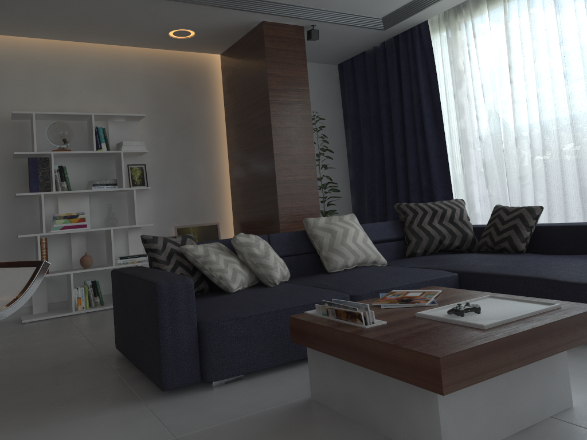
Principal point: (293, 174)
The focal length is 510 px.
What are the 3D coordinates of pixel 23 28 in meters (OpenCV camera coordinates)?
(-2.38, -1.29, 4.45)

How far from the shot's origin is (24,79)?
15.5 feet

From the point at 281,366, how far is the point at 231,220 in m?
3.24

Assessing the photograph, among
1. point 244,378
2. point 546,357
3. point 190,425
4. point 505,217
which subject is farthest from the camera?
point 505,217

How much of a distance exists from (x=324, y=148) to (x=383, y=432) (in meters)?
4.72

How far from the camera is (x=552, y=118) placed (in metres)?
4.15

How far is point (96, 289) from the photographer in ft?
15.3

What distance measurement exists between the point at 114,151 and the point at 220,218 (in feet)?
4.55

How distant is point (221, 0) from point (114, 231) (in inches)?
96.8

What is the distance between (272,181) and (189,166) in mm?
1193

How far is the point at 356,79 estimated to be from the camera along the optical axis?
20.2 feet

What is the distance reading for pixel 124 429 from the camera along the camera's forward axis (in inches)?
74.2

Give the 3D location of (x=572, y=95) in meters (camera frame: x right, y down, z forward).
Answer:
(2.18, -0.62, 3.95)

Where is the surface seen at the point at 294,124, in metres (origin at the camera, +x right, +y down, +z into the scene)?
(0.01, -0.48, 4.81)

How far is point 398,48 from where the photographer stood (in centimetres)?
559

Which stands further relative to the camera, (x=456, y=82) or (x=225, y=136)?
(x=225, y=136)

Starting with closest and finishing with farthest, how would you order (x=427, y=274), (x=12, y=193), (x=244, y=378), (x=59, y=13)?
(x=244, y=378) → (x=427, y=274) → (x=59, y=13) → (x=12, y=193)

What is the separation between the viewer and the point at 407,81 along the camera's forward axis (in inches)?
214

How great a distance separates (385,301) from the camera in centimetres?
209

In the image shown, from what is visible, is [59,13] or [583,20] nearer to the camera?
[583,20]

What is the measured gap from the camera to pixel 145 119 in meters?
5.27

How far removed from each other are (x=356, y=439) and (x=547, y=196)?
126 inches

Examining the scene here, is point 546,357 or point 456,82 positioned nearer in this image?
point 546,357
